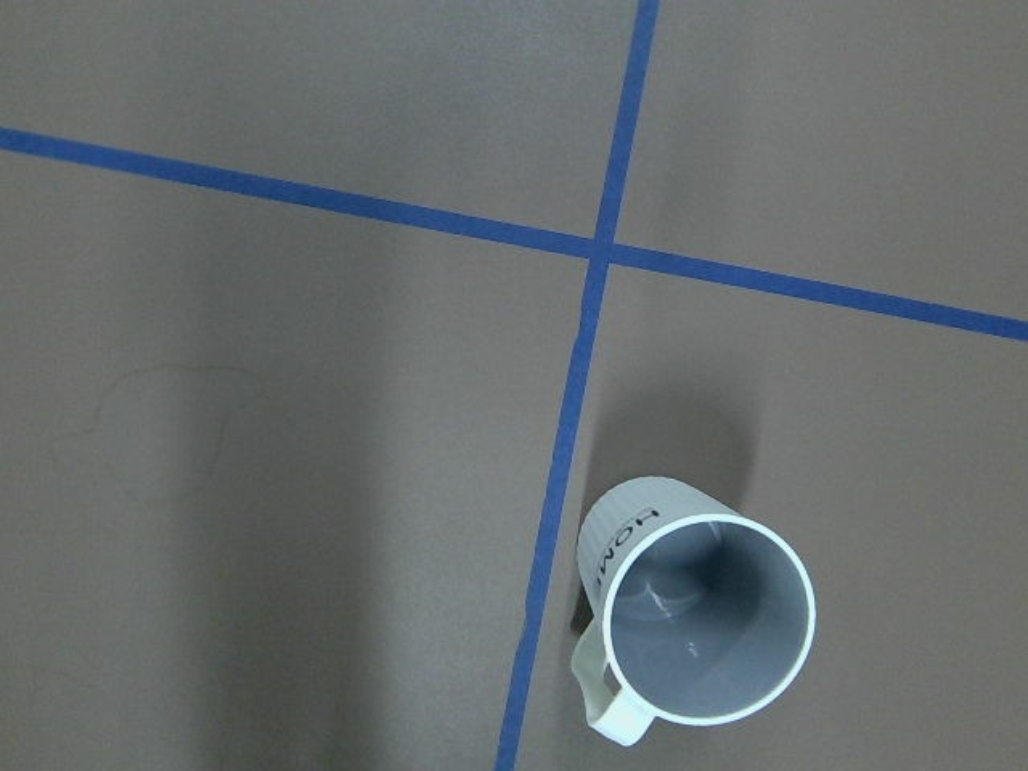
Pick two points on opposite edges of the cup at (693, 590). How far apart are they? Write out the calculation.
Actual span ≈ 9.6 cm
Opposite edges: (693, 487), (693, 725)
Span in the image = 725 − 487 = 238 px
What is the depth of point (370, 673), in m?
0.372
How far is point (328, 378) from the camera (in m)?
0.361
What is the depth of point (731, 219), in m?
0.367
